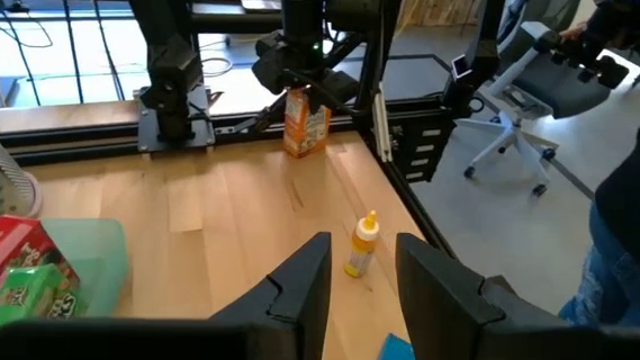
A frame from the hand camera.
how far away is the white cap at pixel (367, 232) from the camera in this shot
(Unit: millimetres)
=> 449mm
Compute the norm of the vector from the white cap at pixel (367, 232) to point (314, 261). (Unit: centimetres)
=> 37.4cm
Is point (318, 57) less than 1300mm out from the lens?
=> yes
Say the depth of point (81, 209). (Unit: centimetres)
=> 54.3cm
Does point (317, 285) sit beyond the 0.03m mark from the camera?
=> yes
